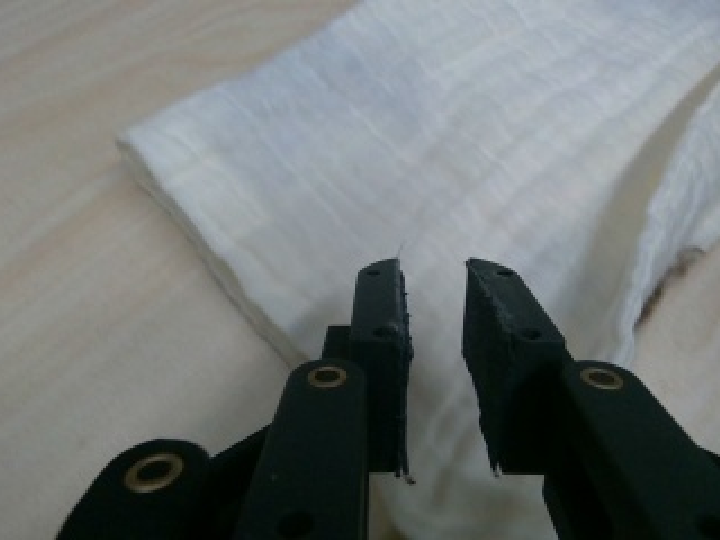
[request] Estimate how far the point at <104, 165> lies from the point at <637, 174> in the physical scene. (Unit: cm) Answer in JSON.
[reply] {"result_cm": 17.0}
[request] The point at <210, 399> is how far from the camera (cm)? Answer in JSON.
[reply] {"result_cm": 12.3}
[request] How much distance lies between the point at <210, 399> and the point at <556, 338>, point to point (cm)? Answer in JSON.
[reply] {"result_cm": 8.6}
